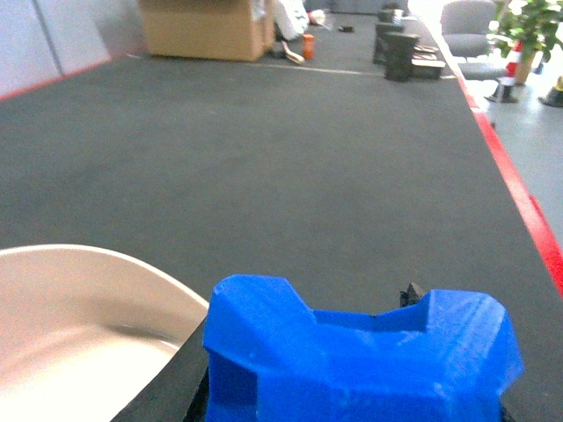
**Question:** Given the spot at x=545, y=326 and the spot at x=428, y=115, return the one closer to the camera.
**Answer:** spot at x=545, y=326

**Question:** please estimate depth for the spot at x=172, y=182
Use m. Number only.
**Answer:** 0.620

**Question:** What depth would a depth sensor at the camera report for the spot at x=509, y=303, in m? Number only.
**Answer:** 0.405

**Question:** Find the distance between the spot at x=235, y=368 and the camera. Use m. Number only.
**Answer:** 0.069

**Question:** How far does the camera sit from the spot at x=65, y=78, in m? Number only.
**Answer:** 1.187

